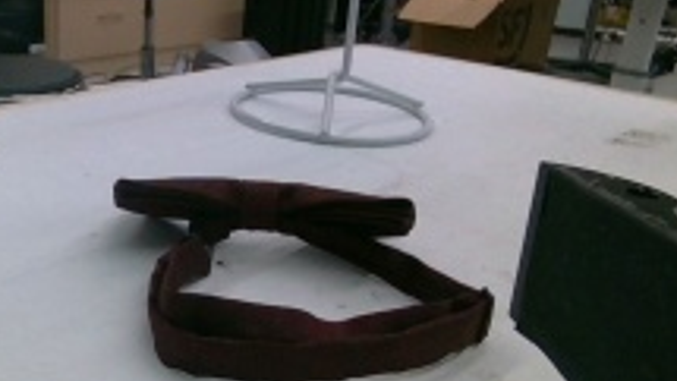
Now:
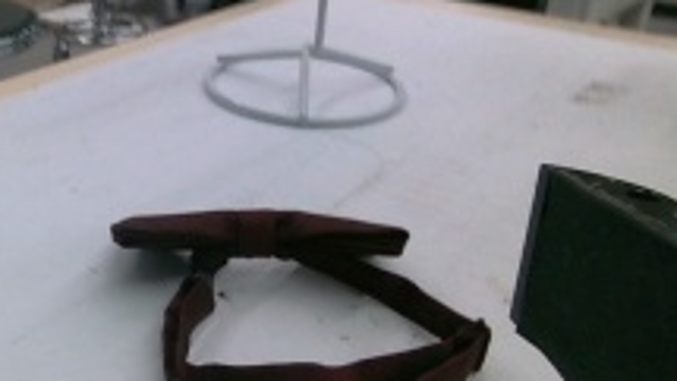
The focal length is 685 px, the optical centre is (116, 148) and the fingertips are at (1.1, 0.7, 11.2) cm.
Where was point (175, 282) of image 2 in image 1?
[172, 244]
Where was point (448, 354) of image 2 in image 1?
[446, 311]
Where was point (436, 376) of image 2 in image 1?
[430, 329]
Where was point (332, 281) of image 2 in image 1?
[336, 259]
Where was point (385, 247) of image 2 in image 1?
[389, 215]
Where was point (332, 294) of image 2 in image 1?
[334, 270]
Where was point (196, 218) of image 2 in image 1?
[199, 183]
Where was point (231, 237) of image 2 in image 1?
[233, 204]
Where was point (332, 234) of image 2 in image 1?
[335, 203]
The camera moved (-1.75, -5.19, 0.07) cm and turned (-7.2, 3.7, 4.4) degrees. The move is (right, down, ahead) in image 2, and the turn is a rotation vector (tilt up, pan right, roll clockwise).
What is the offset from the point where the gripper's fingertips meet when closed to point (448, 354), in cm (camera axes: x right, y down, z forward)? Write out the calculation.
In image 1: (446, 311)
Lens distortion: small
With the camera's turn undone = (446, 311) rotated by (7.2, -3.7, -4.4) degrees = (395, 196)
Shift in y = 196 − 354 = -158 px
Pixels from centre = 196 − 148 = 48 px
Depth = (focal length × move down − pixels from centre × move ahead) / shift = (685 × (-5.19) − 48 × 0.07) / (-158) = (-3555.15 − 3.36) / (-158) = -3558.51 / (-158) = 22.5 cm
Right of the camera = (x − centre x) × depth / focal length = (448 − 116) × 22.5 / 685 = 10.9 cm
Down from the camera = (y − centre y) × depth / focal length = (354 − 148) × 22.5 / 685 = 6.8 cm
From the fingertips = (right, down, depth) − fingertips = (10.9, 6.8, 22.5) − (1.1, 0.7, 11.2) = (9.8, 6.1, 11.3) cm
Would closing now pinch that exact spot? no
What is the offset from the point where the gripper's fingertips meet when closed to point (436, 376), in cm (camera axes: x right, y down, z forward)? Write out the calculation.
In image 1: (430, 329)
Lens distortion: small
With the camera's turn undone = (430, 329) rotated by (7.2, -3.7, -4.4) degrees = (381, 214)
Shift in y = 214 − 376 = -162 px
Pixels from centre = 214 − 148 = 66 px
Depth = (focal length × move down − pixels from centre × move ahead) / shift = (685 × (-5.19) − 66 × 0.07) / (-162) = (-3555.15 − 4.62) / (-162) = -3559.77 / (-162) = 22.0 cm
Right of the camera = (x − centre x) × depth / focal length = (436 − 116) × 22.0 / 685 = 10.3 cm
Down from the camera = (y − centre y) × depth / focal length = (376 − 148) × 22.0 / 685 = 7.3 cm
From the fingertips = (right, down, depth) − fingertips = (10.3, 7.3, 22.0) − (1.1, 0.7, 11.2) = (9.2, 6.6, 10.8) cm
Would closing now pinch that exact spot? no
